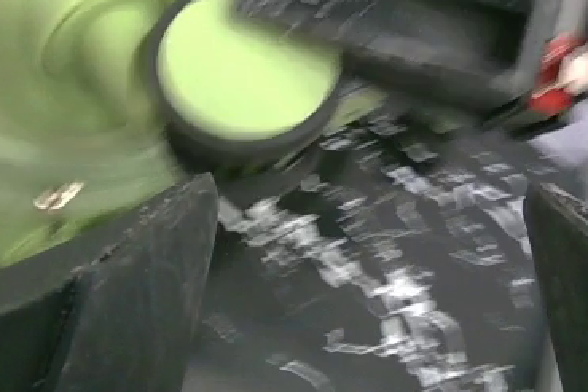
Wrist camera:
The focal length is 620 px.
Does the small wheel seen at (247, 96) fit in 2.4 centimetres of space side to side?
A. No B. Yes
A.
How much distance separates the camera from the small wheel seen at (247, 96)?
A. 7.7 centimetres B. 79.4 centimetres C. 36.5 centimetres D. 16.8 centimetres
D.
